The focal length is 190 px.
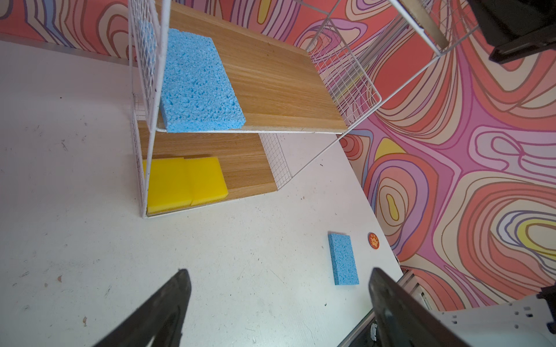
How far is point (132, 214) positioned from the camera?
1.112 ft

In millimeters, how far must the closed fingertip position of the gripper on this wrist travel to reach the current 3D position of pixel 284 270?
385

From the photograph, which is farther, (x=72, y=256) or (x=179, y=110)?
(x=72, y=256)

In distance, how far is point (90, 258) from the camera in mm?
289

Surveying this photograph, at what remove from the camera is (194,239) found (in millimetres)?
373

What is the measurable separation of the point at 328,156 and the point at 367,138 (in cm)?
20.2

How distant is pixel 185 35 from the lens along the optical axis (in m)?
0.219

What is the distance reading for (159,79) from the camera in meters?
0.140

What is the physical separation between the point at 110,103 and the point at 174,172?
20.5 centimetres

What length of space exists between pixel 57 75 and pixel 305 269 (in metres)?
0.637

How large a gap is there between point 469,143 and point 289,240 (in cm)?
57.9

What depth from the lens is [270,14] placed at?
0.529 meters

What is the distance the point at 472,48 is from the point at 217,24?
0.690 meters

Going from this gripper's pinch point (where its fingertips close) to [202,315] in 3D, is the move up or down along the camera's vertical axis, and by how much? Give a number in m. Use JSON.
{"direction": "down", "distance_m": 0.179}

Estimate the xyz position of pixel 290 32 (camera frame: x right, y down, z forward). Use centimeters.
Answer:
(3.3, -39.3, 59.1)

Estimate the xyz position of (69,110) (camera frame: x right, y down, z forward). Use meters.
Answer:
(-0.386, -0.103, 0.357)

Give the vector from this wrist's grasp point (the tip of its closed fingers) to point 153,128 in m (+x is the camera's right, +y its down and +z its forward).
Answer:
(-0.112, -0.086, 0.078)

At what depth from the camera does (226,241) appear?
1.322 ft

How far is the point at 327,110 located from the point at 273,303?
14.64 inches

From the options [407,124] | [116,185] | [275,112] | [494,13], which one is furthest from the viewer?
[407,124]

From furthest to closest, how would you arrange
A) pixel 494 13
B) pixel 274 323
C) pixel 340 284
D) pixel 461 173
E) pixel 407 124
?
pixel 407 124 > pixel 461 173 > pixel 340 284 > pixel 274 323 > pixel 494 13

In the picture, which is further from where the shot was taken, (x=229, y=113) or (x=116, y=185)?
(x=116, y=185)

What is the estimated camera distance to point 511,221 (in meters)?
0.508

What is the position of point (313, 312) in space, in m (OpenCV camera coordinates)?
(0.076, 0.299, 0.437)

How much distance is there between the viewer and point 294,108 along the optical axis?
0.954 feet

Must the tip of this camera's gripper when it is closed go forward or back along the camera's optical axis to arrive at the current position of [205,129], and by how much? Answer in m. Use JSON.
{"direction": "forward", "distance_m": 0.098}

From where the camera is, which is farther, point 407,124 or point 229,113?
point 407,124
